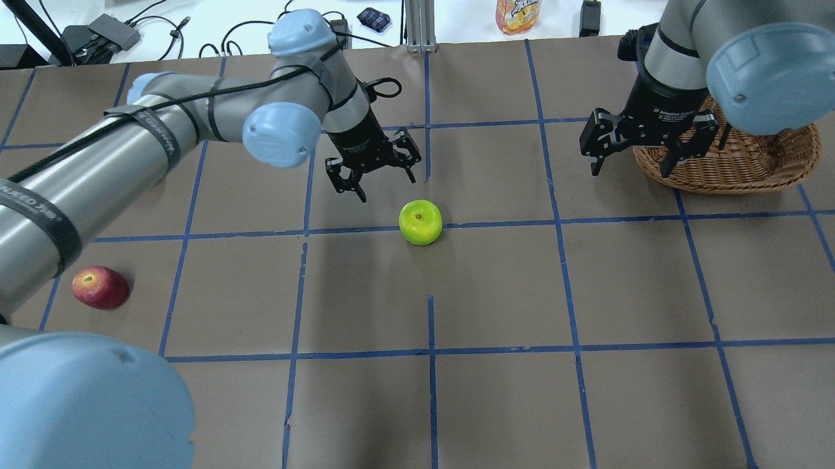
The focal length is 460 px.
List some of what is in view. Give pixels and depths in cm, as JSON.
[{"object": "black power adapter", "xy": [590, 11], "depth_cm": 117.4}, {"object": "aluminium frame post", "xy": [420, 24], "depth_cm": 99.5}]
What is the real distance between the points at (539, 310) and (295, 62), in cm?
56.1
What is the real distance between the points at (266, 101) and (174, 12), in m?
1.076
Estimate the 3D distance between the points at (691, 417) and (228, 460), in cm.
74.3
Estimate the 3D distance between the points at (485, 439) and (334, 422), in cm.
24.6
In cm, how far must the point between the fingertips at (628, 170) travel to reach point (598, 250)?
25.2
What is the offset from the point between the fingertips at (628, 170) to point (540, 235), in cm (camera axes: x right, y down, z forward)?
-5.8, 9.0, 23.8
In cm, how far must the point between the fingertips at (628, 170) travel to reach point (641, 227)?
27.9
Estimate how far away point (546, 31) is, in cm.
117.6
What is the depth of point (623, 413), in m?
0.729
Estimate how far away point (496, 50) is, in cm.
105.6
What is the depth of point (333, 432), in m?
0.741
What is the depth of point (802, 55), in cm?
29.6
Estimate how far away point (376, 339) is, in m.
0.799
